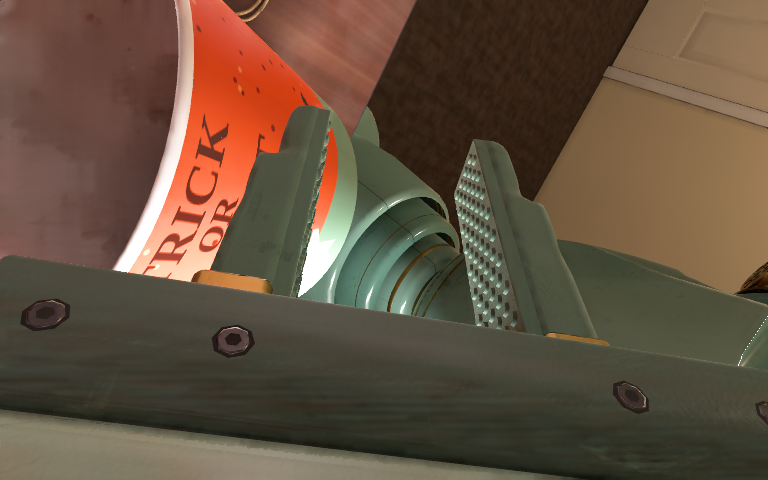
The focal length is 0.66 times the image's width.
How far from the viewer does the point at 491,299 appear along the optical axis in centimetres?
10.8

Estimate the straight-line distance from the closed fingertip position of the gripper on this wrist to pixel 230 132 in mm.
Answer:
61

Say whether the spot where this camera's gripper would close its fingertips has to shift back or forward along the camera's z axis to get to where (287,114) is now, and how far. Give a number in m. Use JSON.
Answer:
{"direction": "forward", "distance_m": 0.061}

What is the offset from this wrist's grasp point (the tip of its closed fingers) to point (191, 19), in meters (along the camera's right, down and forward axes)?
(-0.062, -0.041, 0.004)

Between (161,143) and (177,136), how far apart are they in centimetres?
19.7

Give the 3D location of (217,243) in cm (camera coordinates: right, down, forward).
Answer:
(-6.0, 0.1, 18.5)

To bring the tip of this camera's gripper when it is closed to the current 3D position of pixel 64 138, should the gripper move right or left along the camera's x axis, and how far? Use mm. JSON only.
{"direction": "left", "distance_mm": 179}

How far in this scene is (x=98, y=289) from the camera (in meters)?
0.06

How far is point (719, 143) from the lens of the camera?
2127mm

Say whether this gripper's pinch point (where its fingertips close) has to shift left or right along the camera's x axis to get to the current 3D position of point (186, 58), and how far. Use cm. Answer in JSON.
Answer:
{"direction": "left", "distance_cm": 6.1}

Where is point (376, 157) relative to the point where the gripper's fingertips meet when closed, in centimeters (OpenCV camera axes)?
(-1.7, -12.5, 77.7)

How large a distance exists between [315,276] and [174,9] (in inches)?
5.93

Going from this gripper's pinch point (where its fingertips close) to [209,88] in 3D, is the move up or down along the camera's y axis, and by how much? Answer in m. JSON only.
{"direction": "up", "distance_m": 0.023}

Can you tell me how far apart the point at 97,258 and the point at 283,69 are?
0.15 metres

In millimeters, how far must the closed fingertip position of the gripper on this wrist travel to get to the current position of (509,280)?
63

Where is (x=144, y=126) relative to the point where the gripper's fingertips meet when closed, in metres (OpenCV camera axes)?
(-0.150, -0.044, 0.160)

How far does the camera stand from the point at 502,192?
125mm

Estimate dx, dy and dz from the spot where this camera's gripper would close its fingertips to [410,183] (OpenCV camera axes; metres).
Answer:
(0.043, -0.073, 0.739)

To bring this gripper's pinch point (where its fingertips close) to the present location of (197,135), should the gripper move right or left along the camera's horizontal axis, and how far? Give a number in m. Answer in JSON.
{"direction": "left", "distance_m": 0.062}

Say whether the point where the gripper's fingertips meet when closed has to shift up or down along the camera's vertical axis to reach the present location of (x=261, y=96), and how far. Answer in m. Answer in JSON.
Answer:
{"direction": "up", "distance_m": 0.029}
